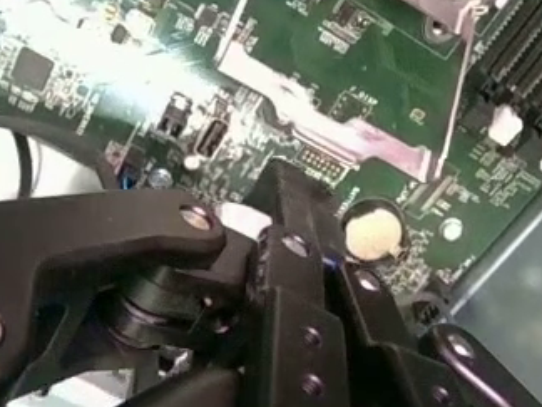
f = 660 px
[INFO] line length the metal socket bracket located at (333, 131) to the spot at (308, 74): 2 cm
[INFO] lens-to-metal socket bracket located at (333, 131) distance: 22 cm
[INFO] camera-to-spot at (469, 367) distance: 11 cm
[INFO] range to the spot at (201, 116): 21 cm
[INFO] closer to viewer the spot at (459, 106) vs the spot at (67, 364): The spot at (67, 364)
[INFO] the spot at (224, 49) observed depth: 20 cm
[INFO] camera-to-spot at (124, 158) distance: 22 cm
